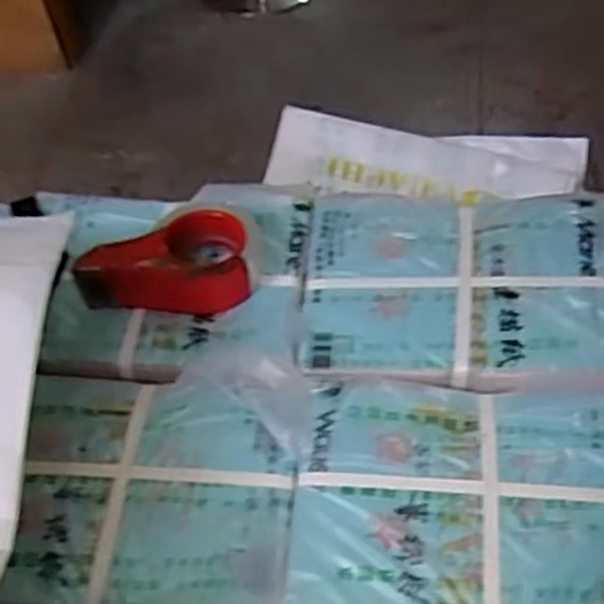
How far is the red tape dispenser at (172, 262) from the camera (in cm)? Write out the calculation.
Edge pixels: (71, 266), (249, 267)
Actual size: about 16.8 cm
Size in the image = sqrt((249 - 71)^2 + (267 - 266)^2) = 178 px
Focal length: about 820 px
Depth = focal length * actual size / size in the image = 820 * 16.8 / 178 = 77.4 cm
